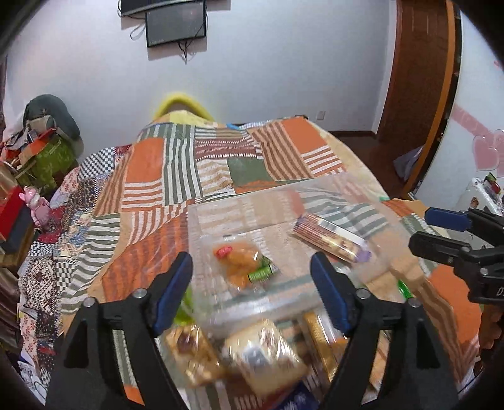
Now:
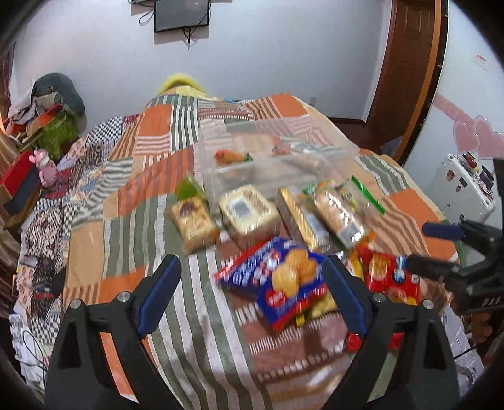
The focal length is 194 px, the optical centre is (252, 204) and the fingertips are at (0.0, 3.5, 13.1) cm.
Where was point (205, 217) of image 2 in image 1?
[209, 356]
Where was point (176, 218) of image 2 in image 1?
[174, 352]
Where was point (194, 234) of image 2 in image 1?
[199, 378]
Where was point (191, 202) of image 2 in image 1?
[190, 332]
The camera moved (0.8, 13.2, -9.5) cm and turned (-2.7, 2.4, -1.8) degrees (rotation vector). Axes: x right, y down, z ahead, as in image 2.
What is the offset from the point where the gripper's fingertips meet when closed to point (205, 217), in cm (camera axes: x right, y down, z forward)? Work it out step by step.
Same point in image 1: (209, 356)
Lens distortion: too large to triangulate
Estimated depth ≈ 25.1 cm
Right of the camera ≈ -6.3 cm
Down from the camera ≈ 1.8 cm
From the fingertips = (right, down, depth) - fingertips = (-6.3, 1.8, 25.1) - (0.0, 3.5, 13.1) = (-6.3, -1.7, 12.0) cm
Between the fingers? no
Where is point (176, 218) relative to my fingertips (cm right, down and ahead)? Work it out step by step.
Same point in image 1: (174, 352)
Lens distortion: too large to triangulate
Estimated depth ≈ 24.9 cm
Right of the camera ≈ -10.4 cm
Down from the camera ≈ 1.9 cm
From the fingertips = (right, down, depth) - fingertips = (-10.4, 1.9, 24.9) - (0.0, 3.5, 13.1) = (-10.4, -1.6, 11.8) cm
Between the fingers? no
